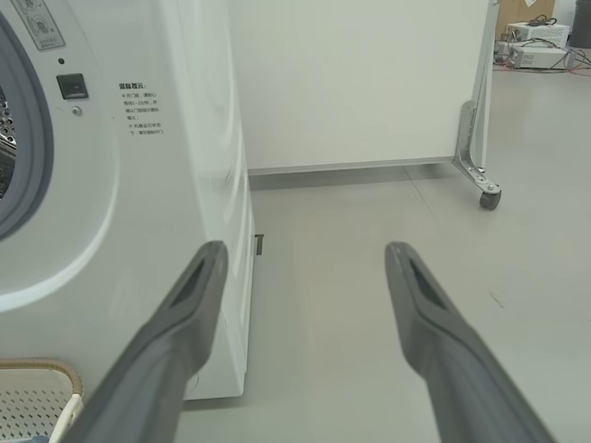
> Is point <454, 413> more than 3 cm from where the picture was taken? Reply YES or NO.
YES
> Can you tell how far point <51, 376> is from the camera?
~47.7 cm
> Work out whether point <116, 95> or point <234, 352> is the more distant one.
point <234, 352>
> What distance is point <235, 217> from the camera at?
~61.3 cm
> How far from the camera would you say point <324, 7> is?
~93.8 cm
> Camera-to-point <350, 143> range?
~110.8 cm
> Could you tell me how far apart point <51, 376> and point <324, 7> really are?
~89.7 cm
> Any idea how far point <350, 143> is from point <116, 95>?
~83.4 cm
